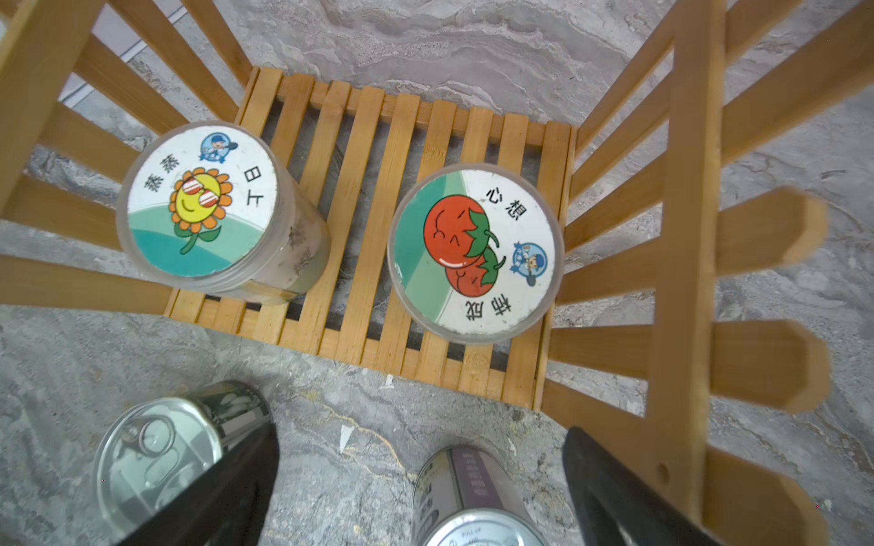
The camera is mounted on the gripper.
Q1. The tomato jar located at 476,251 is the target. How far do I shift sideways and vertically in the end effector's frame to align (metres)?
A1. Move the gripper 0.026 m right and 0.030 m up.

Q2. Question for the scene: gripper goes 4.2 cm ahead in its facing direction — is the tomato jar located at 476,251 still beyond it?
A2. Yes.

